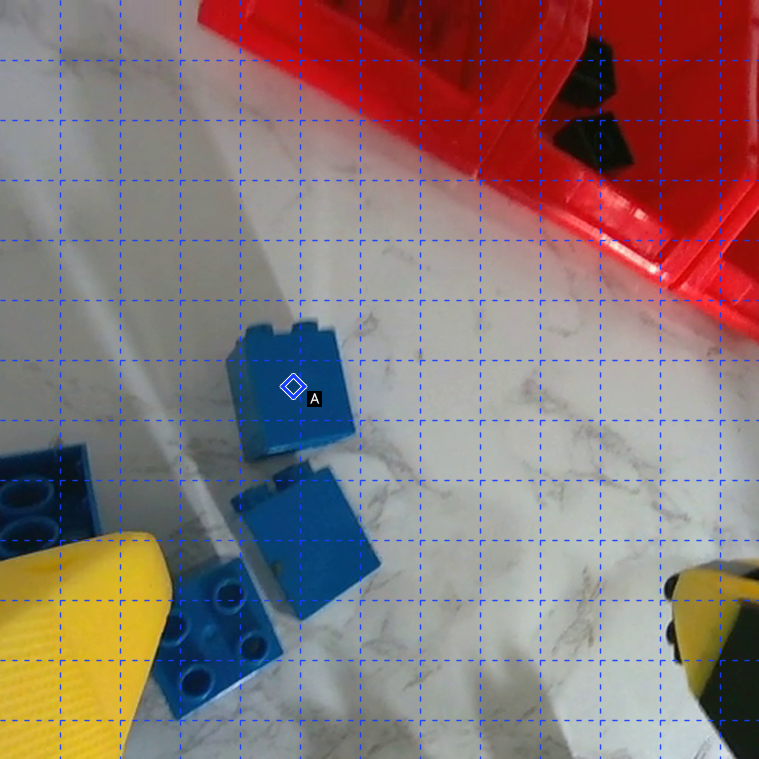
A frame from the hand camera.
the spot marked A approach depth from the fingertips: 11 centimeters.
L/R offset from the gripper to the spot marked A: 6 centimeters to the left.
